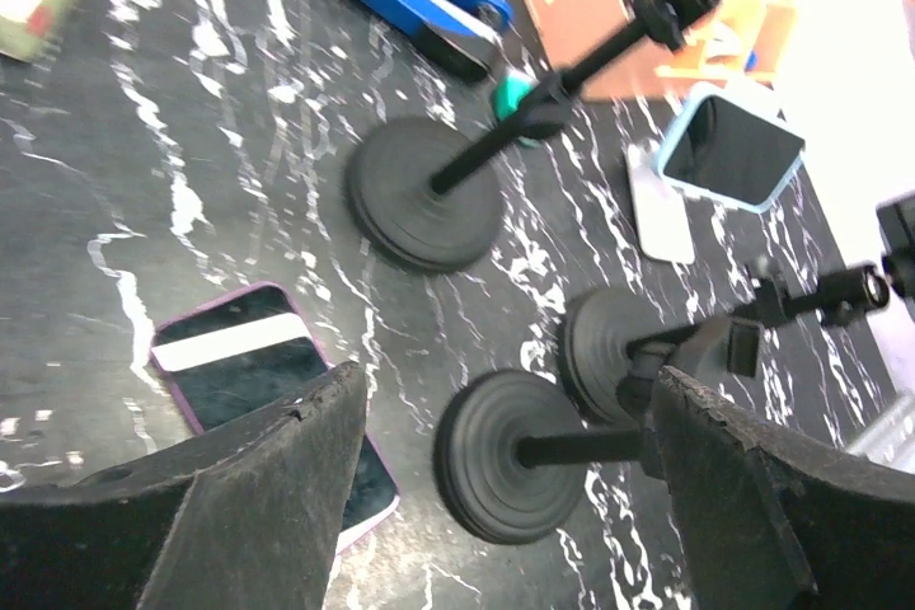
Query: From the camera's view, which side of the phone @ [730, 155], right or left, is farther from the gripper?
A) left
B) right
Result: B)
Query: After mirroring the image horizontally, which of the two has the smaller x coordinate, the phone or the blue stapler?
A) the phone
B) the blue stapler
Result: A)
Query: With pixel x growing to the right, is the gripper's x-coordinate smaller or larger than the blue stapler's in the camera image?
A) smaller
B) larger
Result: B)
